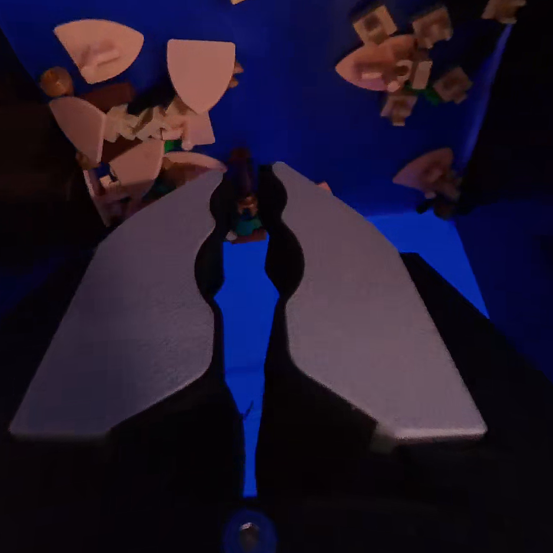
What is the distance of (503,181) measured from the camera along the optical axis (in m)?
0.13

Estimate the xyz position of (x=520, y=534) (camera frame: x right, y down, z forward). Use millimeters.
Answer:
(27, 28, 59)

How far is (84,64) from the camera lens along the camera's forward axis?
10.0 cm

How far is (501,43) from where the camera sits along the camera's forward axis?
111 mm

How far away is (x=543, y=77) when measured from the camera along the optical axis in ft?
0.33

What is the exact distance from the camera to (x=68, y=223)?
4.93 inches

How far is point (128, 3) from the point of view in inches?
3.76

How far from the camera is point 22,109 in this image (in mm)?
105

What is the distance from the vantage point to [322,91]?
120 mm

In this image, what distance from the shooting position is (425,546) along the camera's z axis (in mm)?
54
